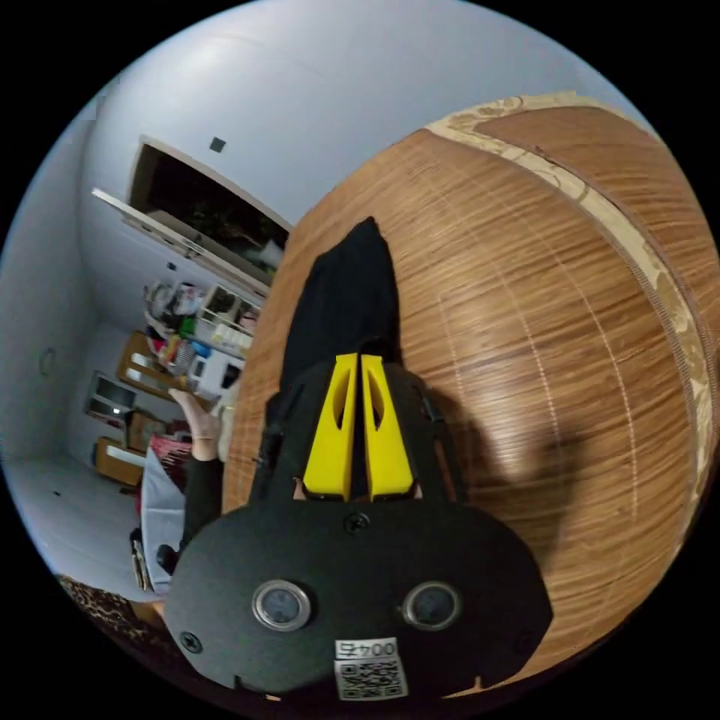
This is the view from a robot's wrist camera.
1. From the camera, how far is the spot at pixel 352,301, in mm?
298 millimeters
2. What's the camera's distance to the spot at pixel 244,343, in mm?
2116 millimeters
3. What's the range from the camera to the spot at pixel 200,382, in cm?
191.2 centimeters
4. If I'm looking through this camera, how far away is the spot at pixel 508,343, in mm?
153 millimeters
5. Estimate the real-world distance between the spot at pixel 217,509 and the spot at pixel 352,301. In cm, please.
71.7 centimeters
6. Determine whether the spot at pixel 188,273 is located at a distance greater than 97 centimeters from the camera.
Yes
